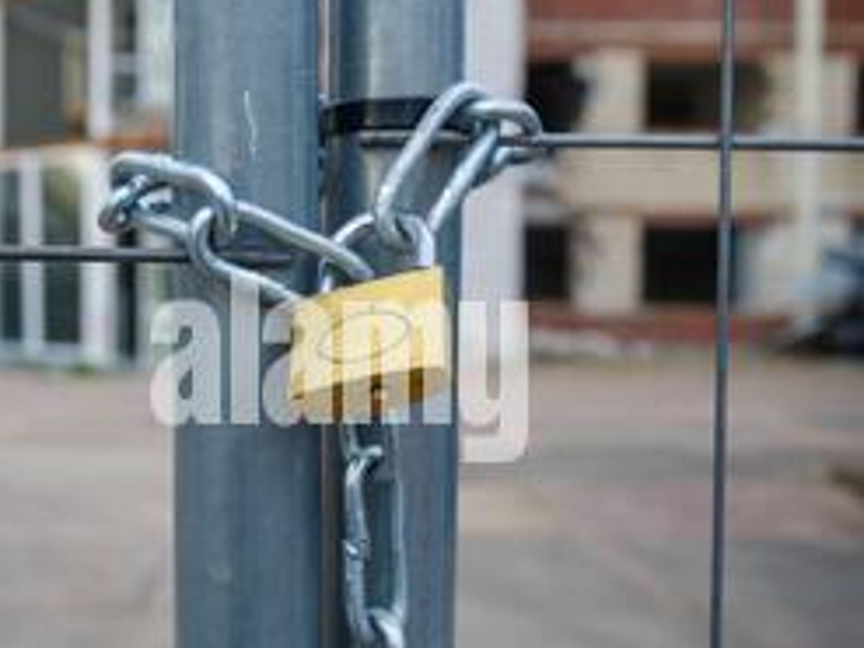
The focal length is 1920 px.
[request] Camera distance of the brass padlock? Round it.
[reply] 53 centimeters.
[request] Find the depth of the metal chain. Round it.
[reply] 56 centimeters.
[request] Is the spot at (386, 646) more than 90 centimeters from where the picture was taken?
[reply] No.
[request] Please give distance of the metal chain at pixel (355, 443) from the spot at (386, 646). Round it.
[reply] 6 centimeters.
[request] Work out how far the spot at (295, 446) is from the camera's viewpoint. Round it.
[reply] 59 centimeters.
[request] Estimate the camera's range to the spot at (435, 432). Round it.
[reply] 60 centimeters.
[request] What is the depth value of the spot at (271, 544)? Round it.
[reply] 59 centimeters.
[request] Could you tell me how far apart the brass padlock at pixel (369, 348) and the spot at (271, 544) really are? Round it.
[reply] 9 centimeters.
